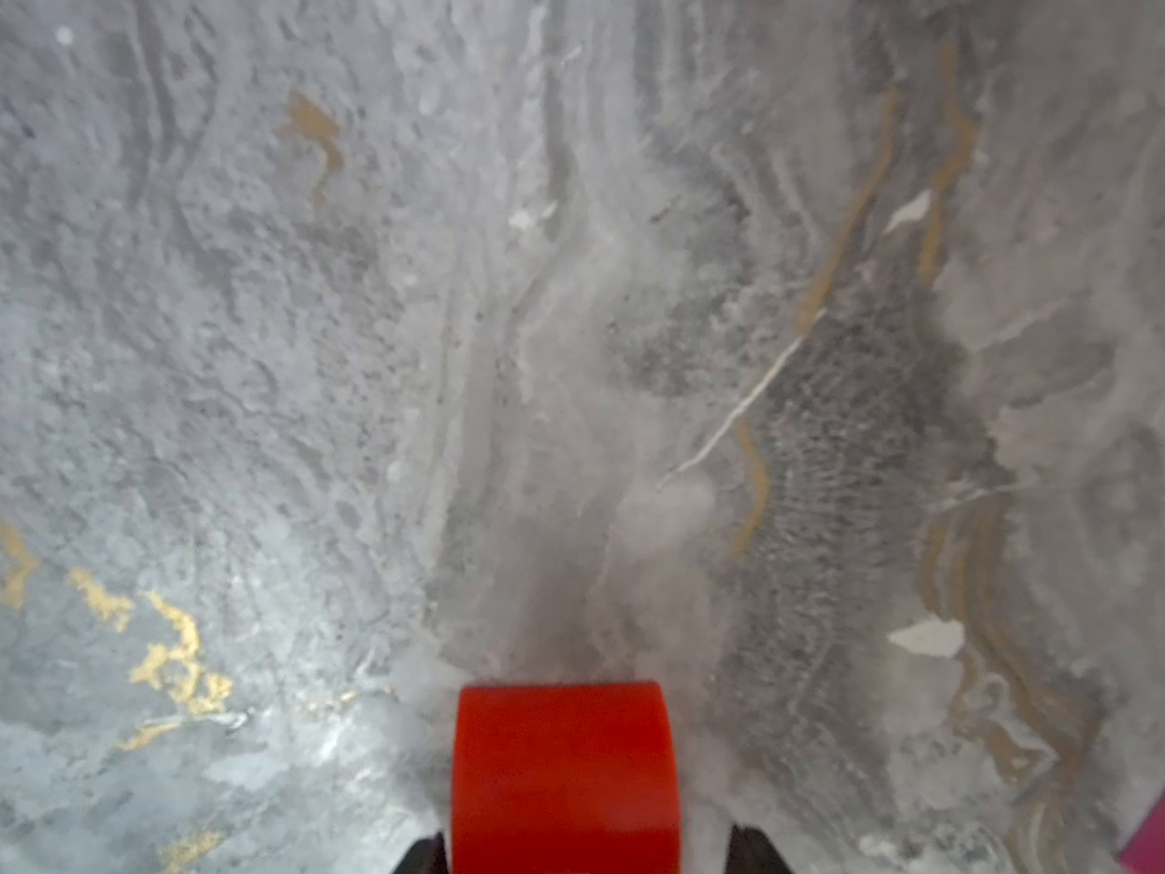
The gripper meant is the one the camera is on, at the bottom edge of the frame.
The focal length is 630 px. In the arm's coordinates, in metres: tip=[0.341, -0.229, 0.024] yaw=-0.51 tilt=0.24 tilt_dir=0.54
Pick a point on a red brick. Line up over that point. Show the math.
Red brick: at (565, 841)
Going straight down, the gripper lands at: (588, 860)
Error right in the picture ≈ -0.004 m
Error up in the picture ≈ 0.014 m
Picture right, in the arm's axes = (cos(yaw), sin(yaw)) = (cos(-0.51), sin(-0.51)) = (0.873, -0.488)
Picture up, in the arm's axes = (-sin(yaw), cos(yaw)) = (0.488, 0.873)
Move = error right × picture right + error up × picture up = -0.004 × (0.873, -0.488) + 0.014 × (0.488, 0.873) = (0.003, 0.014) m
Goal = tip + move = (0.341, -0.229) + (0.003, 0.014) = (0.344, -0.215) m
Length of the move = √(0.003² + 0.014²) = 0.014 m
Lined up already (within 0.02 m)? 0.014 < 0.02, so yes
